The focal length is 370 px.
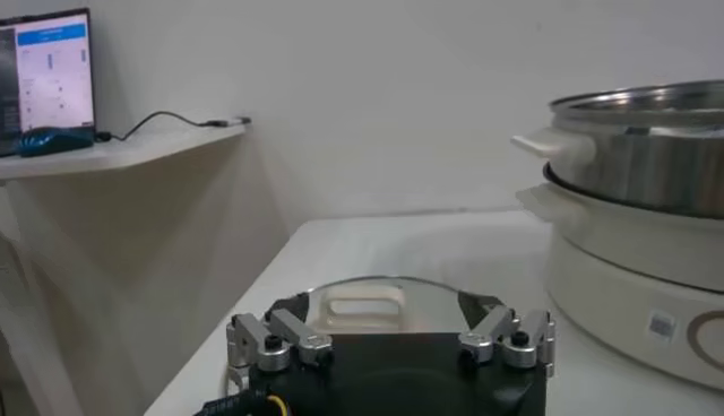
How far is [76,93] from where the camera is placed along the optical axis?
728 millimetres

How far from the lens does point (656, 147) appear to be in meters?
0.262

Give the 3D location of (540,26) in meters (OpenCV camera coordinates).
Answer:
(0.291, -0.308, 0.613)

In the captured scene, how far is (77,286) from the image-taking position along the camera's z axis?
0.942 meters

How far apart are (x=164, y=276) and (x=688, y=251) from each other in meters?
0.960

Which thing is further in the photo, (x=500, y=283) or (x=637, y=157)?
(x=500, y=283)

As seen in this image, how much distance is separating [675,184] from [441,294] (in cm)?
26.7

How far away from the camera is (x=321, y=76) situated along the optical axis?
70.1 centimetres

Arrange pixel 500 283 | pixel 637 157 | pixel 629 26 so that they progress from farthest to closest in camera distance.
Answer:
pixel 629 26
pixel 500 283
pixel 637 157

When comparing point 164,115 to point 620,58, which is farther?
point 164,115

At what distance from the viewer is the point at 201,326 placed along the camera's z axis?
3.030ft

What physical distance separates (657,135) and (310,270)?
0.448 meters

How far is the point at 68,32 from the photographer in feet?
2.397

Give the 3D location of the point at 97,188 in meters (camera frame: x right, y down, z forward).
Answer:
(-0.614, -0.054, 0.844)

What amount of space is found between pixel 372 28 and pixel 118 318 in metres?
0.937

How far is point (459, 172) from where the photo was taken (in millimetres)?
716

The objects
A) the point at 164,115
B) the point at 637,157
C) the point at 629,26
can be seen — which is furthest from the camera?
the point at 164,115

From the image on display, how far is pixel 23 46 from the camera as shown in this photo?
29.49 inches

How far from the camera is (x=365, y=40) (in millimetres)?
667

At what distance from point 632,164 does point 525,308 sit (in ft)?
0.674

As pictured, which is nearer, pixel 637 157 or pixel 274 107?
pixel 637 157

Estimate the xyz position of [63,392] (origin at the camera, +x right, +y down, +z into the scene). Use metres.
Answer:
(-0.810, 0.486, 0.988)

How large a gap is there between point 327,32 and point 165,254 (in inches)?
24.40
